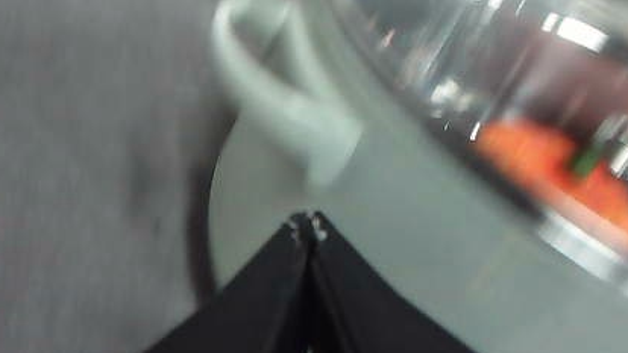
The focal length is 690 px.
(1) Is the steamer located at <419, 232> on the gripper's line, within 3 cm? Reply YES or NO.
Solution: NO
